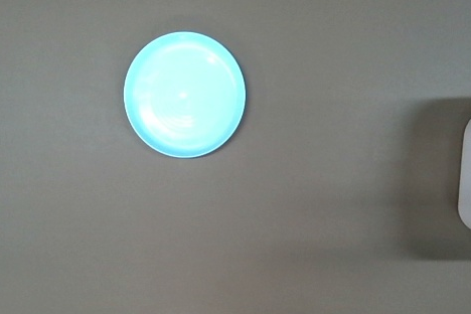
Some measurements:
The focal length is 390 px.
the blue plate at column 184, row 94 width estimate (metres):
0.185
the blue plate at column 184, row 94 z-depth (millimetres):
603
